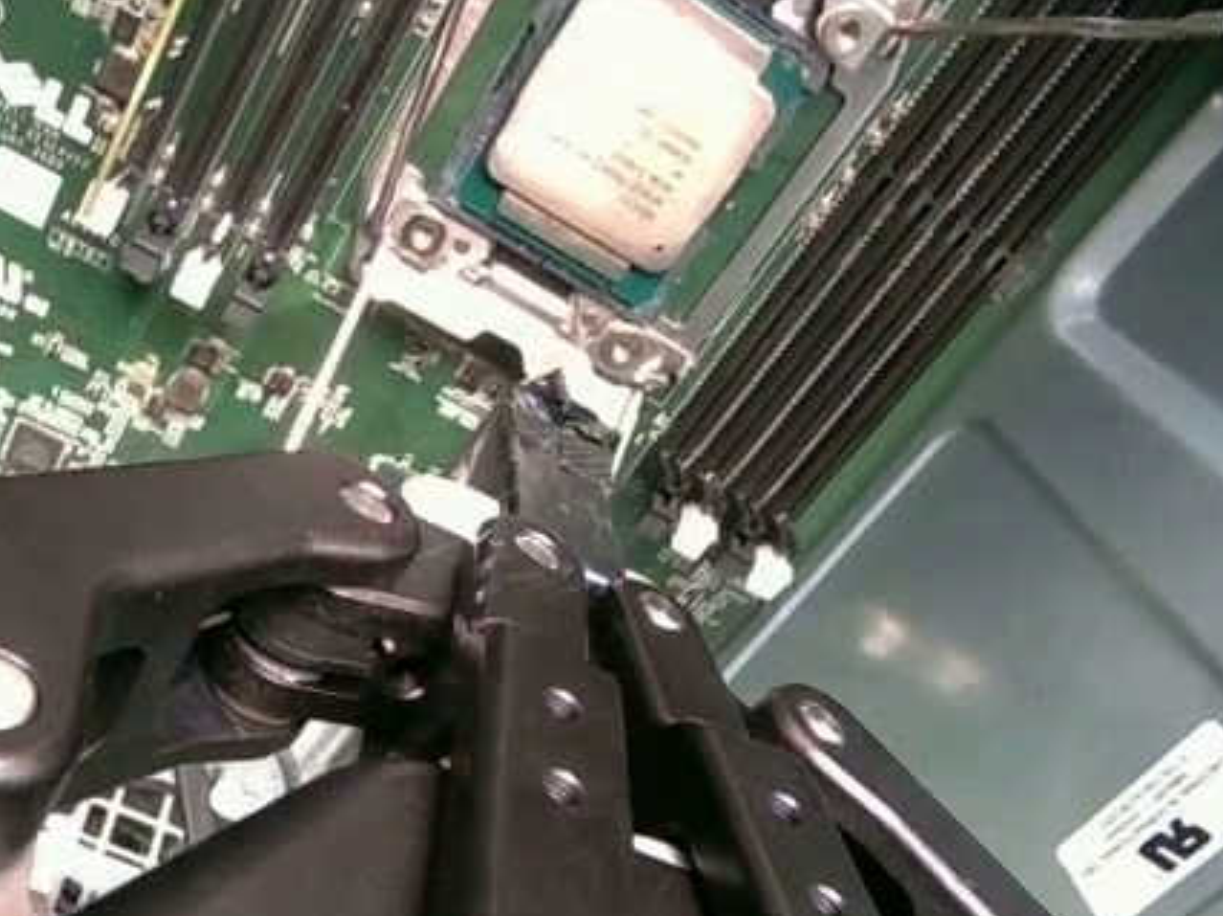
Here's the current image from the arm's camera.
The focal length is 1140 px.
1. An arm moving in from the image's left side grabs the first object it reaches horizontally. Which is it, the chip at pixel column 638, row 116 or the socket?
[1] the chip [2] the socket
2
2. Suppose the camera faces due south. Is the socket on the west or east side of the chip at pixel column 638, row 116?
[1] east [2] west
1
